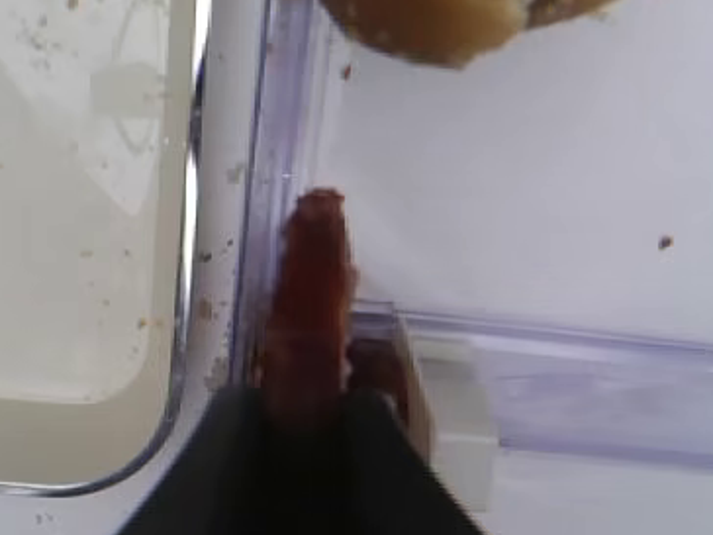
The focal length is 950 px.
[request] Which one is less deep in the scene, the dark reddish meat patty seen at (310, 302) or point (216, 142)?
[reply] The dark reddish meat patty seen at (310, 302)
[request] Can you tell how far point (130, 8) is from the camera?
[reply] 20.9 cm
[request] Please tell me the depth of the tray seen at (65, 261) as seen from the camera.
[reply] 22.9 cm
